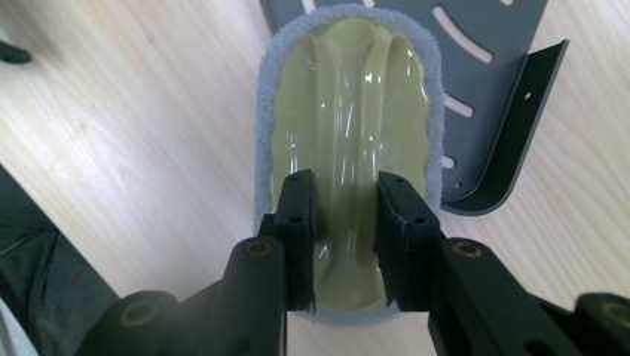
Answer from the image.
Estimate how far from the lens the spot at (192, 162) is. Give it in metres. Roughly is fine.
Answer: approximately 0.24 m
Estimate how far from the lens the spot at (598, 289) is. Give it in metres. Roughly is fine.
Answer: approximately 0.27 m
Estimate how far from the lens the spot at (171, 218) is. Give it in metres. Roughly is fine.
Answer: approximately 0.25 m
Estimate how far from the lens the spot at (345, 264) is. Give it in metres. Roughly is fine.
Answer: approximately 0.10 m
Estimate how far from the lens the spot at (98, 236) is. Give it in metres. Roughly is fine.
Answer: approximately 0.25 m
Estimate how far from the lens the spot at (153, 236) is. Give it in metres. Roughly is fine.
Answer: approximately 0.25 m
